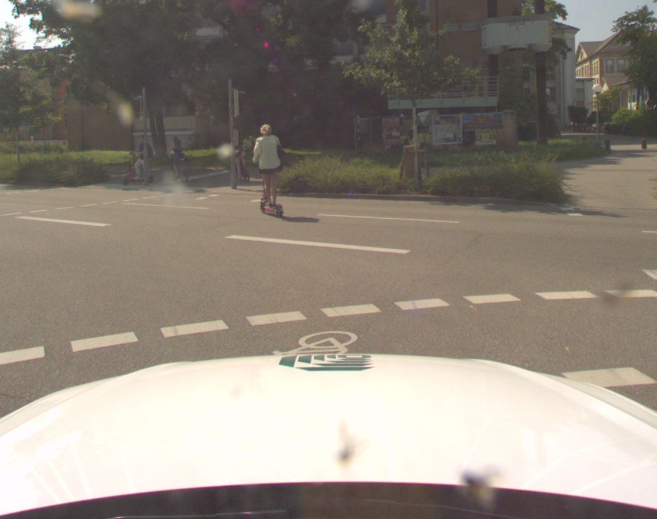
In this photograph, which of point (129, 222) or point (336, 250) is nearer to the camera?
point (336, 250)

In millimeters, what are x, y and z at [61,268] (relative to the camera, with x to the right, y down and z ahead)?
(-3325, 88, 7065)

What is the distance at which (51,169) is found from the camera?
71.4 ft

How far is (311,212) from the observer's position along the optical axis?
12309mm

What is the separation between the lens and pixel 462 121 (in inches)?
909

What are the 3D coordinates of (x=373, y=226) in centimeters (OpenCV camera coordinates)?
(78, -61, 1011)

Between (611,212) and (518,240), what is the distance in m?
4.30

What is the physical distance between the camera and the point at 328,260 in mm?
7370

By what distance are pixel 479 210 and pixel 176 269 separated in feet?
24.3

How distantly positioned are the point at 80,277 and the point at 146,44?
20.8 m

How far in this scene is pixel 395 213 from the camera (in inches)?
465

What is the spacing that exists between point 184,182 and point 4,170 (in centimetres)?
913

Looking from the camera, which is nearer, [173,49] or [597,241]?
[597,241]

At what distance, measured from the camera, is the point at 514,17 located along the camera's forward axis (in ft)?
90.7

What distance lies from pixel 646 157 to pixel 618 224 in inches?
575

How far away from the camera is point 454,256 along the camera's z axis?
7610mm

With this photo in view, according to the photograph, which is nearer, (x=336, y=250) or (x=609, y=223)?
(x=336, y=250)

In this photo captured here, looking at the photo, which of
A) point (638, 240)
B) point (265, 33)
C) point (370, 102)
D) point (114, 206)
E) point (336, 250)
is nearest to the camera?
point (336, 250)

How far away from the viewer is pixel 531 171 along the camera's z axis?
13.5m

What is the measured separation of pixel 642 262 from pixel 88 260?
23.1 feet

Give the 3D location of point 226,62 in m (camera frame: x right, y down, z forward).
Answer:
(-4.80, -9.00, 24.84)

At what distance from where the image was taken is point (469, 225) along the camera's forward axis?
10.2 m

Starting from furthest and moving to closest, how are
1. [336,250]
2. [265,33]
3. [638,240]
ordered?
[265,33]
[638,240]
[336,250]
